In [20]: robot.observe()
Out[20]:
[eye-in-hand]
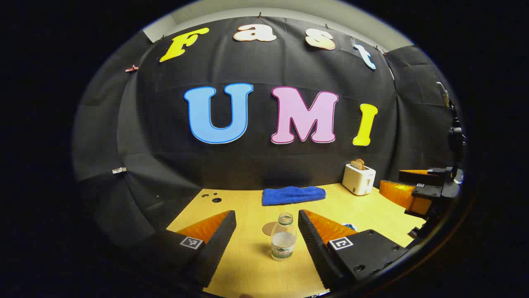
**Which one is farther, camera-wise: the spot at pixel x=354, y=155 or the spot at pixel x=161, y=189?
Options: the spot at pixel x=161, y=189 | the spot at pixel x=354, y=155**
the spot at pixel x=354, y=155

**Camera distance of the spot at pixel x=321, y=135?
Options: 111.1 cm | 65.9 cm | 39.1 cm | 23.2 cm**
65.9 cm

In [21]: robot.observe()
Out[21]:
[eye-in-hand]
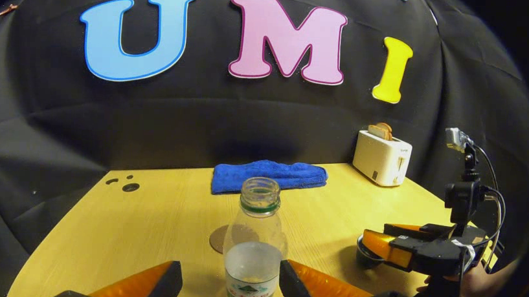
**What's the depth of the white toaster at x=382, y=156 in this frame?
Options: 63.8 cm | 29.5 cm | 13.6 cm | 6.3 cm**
63.8 cm

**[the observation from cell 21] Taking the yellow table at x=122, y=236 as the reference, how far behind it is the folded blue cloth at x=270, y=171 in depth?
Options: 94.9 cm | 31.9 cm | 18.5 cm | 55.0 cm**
31.9 cm

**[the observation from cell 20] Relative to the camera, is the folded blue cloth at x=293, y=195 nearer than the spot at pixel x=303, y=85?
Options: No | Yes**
No

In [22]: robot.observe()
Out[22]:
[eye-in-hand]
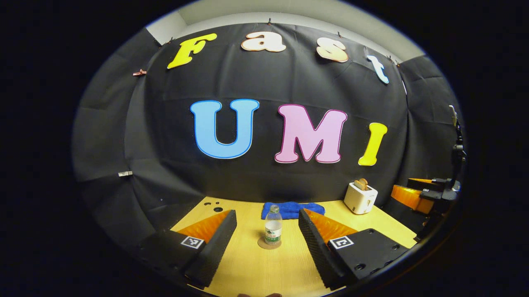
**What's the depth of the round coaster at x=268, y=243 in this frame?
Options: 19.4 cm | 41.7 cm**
41.7 cm

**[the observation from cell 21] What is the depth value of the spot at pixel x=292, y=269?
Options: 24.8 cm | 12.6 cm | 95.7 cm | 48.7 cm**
12.6 cm

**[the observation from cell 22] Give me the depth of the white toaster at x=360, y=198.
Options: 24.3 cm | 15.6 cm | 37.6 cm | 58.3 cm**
58.3 cm

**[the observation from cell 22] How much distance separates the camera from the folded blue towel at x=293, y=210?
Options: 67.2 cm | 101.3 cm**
67.2 cm

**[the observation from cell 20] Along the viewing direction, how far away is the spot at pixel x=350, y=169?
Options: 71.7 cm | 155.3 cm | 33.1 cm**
71.7 cm

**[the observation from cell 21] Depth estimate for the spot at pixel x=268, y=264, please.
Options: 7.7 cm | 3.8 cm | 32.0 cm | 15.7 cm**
15.7 cm

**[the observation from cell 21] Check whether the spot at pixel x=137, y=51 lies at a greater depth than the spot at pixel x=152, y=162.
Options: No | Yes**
No

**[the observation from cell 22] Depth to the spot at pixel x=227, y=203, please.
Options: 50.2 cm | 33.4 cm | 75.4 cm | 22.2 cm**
75.4 cm

